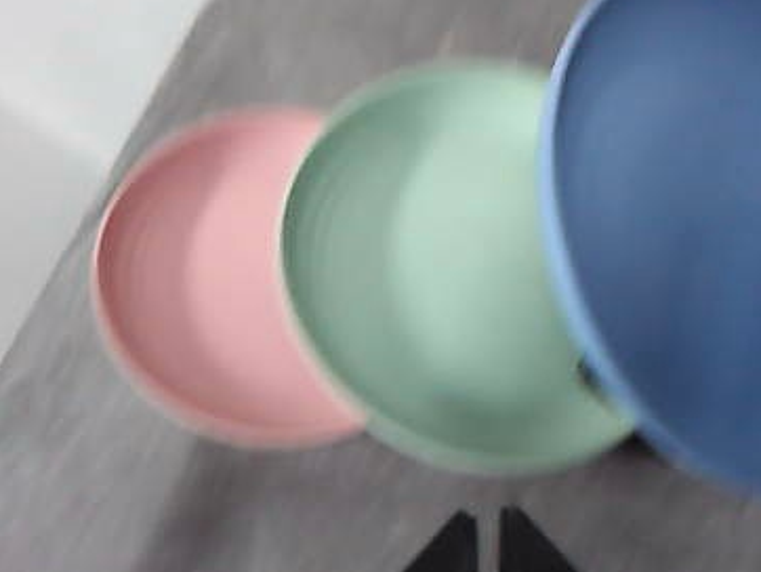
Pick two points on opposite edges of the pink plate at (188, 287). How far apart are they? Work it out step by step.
Physical size ≈ 18.5 cm
Opposite edges: (195, 124), (237, 441)
Size in pixels = √((237 - 195)² + (441 - 124)²) = 320 px
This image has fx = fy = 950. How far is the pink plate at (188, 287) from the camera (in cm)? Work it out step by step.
Depth = focal length × physical size / size in pixels = 950 × 18.5 / 320 = 54.9 cm
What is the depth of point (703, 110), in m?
0.360
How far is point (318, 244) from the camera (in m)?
0.424
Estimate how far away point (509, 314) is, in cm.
44.9
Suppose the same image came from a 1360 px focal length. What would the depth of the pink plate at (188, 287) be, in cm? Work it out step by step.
Depth = focal length × physical size / size in pixels = 1360 × 18.5 / 320 = 78.6 cm
